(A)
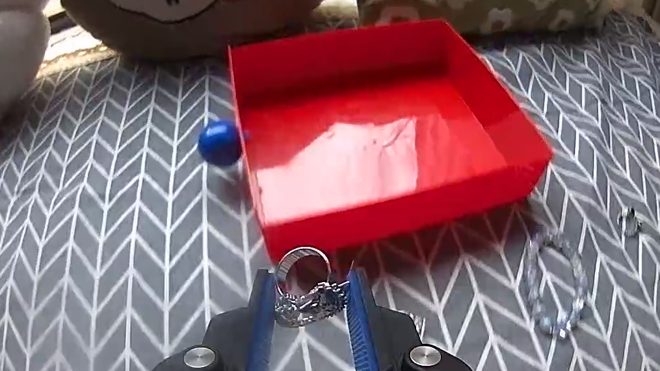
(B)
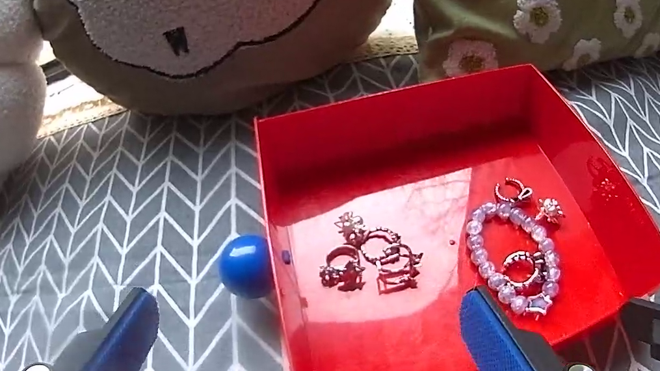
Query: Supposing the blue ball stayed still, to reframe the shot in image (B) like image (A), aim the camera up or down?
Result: down
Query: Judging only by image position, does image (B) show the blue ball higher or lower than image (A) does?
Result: lower
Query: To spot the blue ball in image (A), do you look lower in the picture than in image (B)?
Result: no
